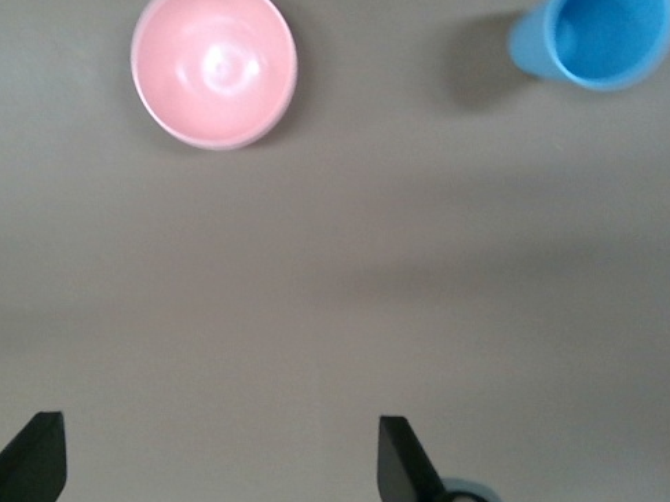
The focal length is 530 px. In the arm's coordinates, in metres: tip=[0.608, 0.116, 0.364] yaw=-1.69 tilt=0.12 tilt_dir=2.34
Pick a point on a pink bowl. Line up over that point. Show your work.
Pink bowl: pixel (213, 66)
Going straight down, the gripper lands at: (275, 216)
Offset right in the picture ~ -0.053 m
Offset up in the picture ~ 0.141 m
Picture right, in the arm's axes = (cos(yaw), sin(yaw)) = (cos(-1.69), sin(-1.69)) = (-0.119, -0.993)
Picture up, in the arm's axes = (-sin(yaw), cos(yaw)) = (0.993, -0.119)
Move = offset right * picture right + offset up * picture up = -0.053 * (-0.119, -0.993) + 0.141 * (0.993, -0.119) = (0.146, 0.036) m
New position = tip + move = (0.608, 0.116) + (0.146, 0.036) = (0.754, 0.152) m
Length of the move = sqrt(0.146**2 + 0.036**2) = 0.150 m
Lined up before the move (within 0.02 m)? 0.150 >= 0.02, so no
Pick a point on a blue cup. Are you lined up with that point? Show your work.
Blue cup: pixel (603, 32)
Going straight down, the gripper lands at: (275, 216)
Offset right in the picture ~ 0.268 m
Offset up in the picture ~ 0.159 m
Picture right, in the arm's axes = (cos(yaw), sin(yaw)) = (cos(-1.69), sin(-1.69)) = (-0.119, -0.993)
Picture up, in the arm's axes = (-sin(yaw), cos(yaw)) = (0.993, -0.119)
Move = offset right * picture right + offset up * picture up = 0.268 * (-0.119, -0.993) + 0.159 * (0.993, -0.119) = (0.126, -0.285) m
New position = tip + move = (0.608, 0.116) + (0.126, -0.285) = (0.734, -0.169) m
Length of the move = sqrt(0.126**2 + (-0.285)**2) = 0.312 m
Lined up (within 0.02 m)? 0.312 >= 0.02, so no
